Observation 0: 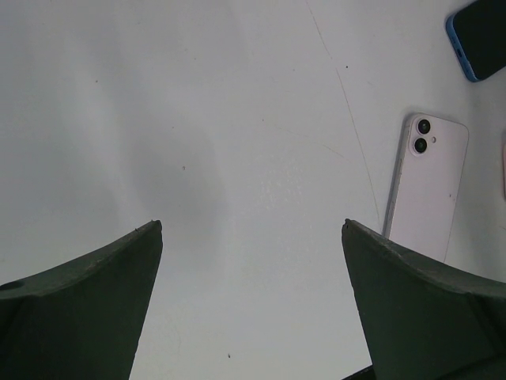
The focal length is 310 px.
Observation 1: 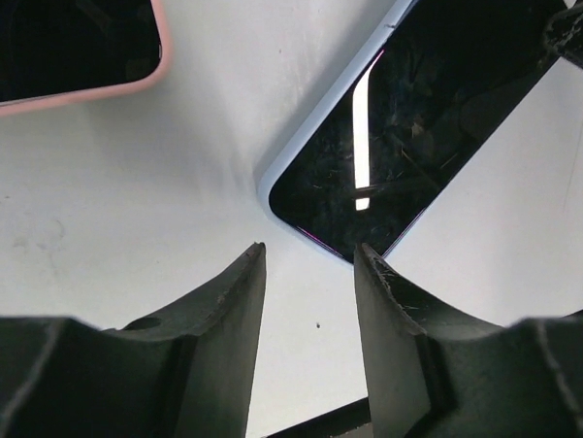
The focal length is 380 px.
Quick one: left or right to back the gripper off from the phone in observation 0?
Left
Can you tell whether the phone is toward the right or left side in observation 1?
Right
